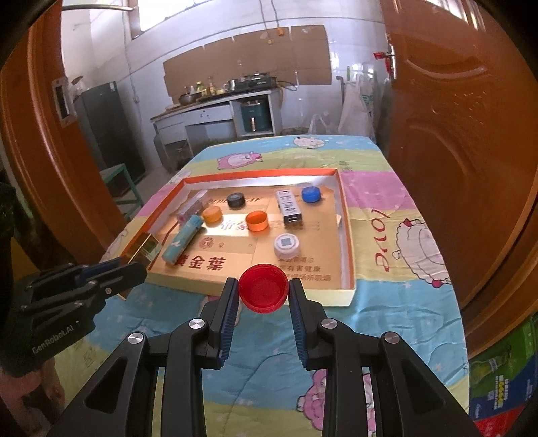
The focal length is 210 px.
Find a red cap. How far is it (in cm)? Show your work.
Position in the image: (264, 285)
Endpoints: (263, 263), (263, 313)
Span in pixels = 313 − 263 = 50 px
Real span ≈ 3.0 cm
Depth = focal length × real span / span in pixels = 210 × 3.0 / 50 = 12.6 cm
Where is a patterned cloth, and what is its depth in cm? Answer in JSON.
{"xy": [262, 393], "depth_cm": 13.3}
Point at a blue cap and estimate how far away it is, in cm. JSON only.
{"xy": [311, 195], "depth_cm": 30.4}
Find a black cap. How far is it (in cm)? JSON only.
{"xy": [236, 201], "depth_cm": 32.7}
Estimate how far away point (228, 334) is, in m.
0.08
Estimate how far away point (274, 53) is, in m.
1.45
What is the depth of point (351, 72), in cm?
142.4
